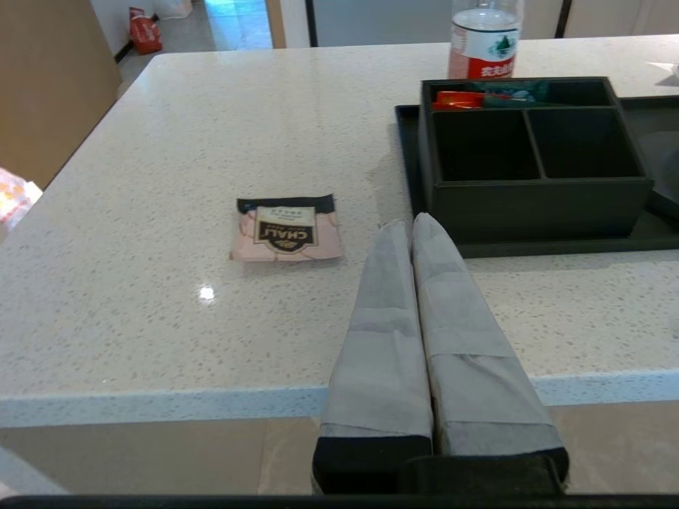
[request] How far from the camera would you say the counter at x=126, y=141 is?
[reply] Roughly 542 mm from the viewpoint.
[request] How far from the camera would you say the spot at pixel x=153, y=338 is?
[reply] Roughly 334 mm from the viewpoint.
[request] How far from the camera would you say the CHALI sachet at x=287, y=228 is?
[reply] Roughly 398 mm from the viewpoint.
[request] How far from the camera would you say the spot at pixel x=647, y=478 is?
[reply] Roughly 1007 mm from the viewpoint.
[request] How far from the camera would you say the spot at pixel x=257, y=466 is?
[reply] Roughly 1033 mm from the viewpoint.
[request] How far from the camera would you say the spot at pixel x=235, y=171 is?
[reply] Roughly 483 mm from the viewpoint.
